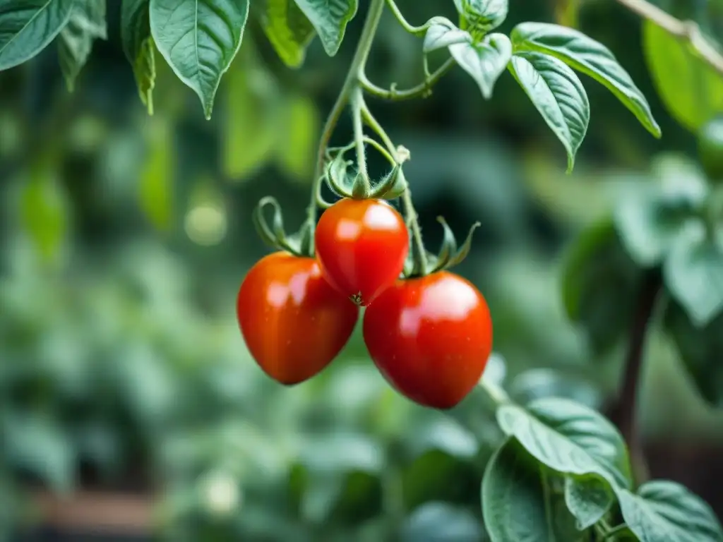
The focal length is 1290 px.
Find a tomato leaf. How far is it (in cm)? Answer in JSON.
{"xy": [586, 63], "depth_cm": 37.4}
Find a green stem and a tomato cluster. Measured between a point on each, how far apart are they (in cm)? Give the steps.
Green stem: pixel (408, 92), depth ~ 39.0 cm
Tomato cluster: pixel (395, 316), depth ~ 40.8 cm
Difference across the image ~ 6.8 cm
Depth difference = 40.8 - 39.0 = 1.8 cm
Straight-line distance = sqrt(difference across the image**2 + depth difference**2) = sqrt(6.8**2 + 1.8**2) = 7.0 cm
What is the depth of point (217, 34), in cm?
36.4
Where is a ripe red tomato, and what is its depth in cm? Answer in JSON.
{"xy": [430, 337], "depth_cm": 40.5}
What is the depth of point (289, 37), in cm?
42.2
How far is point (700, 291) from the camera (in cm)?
51.2
